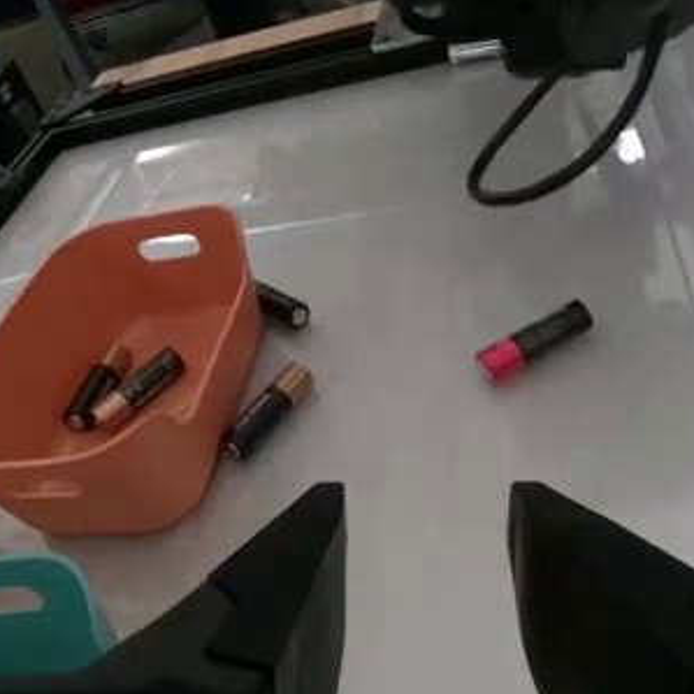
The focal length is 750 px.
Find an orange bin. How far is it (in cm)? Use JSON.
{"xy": [82, 483], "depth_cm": 27.4}
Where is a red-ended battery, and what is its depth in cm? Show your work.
Location: (551, 330)
Edge pixels: (485, 370), (589, 313)
Size in pixels = sqrt((589 - 485)**2 + (370 - 313)**2) = 119 px
True size ~ 5.0 cm
Depth = focal length * true size / size in pixels = 750 * 5.0 / 119 = 31.5 cm
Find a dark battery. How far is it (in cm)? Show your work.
Location: (145, 386)
Edge pixels: (98, 423), (181, 355)
Size in pixels = sqrt((181 - 98)**2 + (423 - 355)**2) = 107 px
True size ~ 4.9 cm
Depth = focal length * true size / size in pixels = 750 * 4.9 / 107 = 34.3 cm
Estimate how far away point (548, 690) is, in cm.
9.0
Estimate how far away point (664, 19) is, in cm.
30.2
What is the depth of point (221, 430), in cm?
31.7
